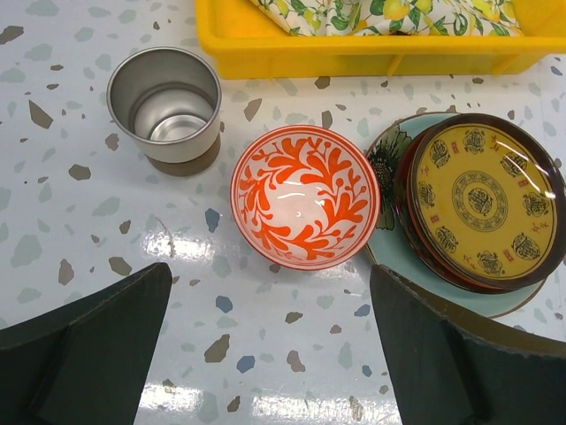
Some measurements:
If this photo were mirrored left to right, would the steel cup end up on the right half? Yes
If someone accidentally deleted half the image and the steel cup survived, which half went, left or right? Right
